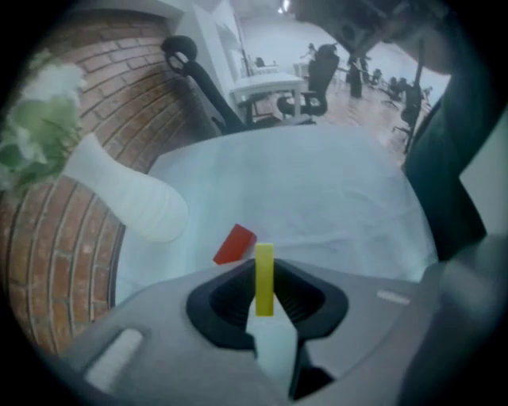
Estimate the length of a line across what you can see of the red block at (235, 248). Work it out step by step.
Physical size ~ 3.4 cm
Endpoints: (223, 241), (244, 254)
Apparent size = sqrt((244 - 223)**2 + (254 - 241)**2) = 25 px
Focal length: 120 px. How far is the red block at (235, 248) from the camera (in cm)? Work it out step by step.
Depth = focal length * physical size / apparent size = 120 * 3.4 / 25 = 16.3 cm
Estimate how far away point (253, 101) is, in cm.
79.9
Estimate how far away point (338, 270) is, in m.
0.139
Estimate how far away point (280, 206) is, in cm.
20.2
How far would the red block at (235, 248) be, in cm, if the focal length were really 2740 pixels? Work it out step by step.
Depth = focal length * physical size / apparent size = 2740 * 3.4 / 25 = 372.6 cm
